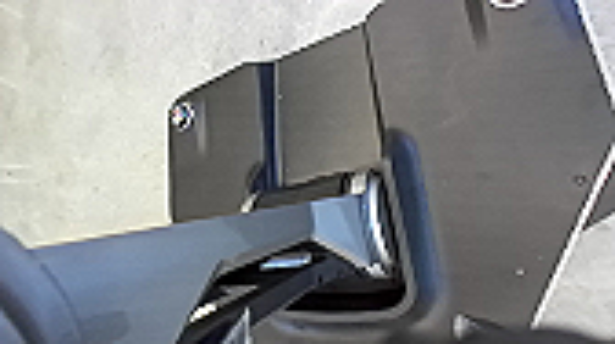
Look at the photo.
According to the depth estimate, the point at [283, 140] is 22 in from the camera.
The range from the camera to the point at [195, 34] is 38 in.
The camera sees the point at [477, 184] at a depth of 14 in.
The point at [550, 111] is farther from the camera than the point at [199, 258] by 7 in.
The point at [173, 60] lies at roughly 40 in from the camera.
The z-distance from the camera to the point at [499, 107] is 14 in.
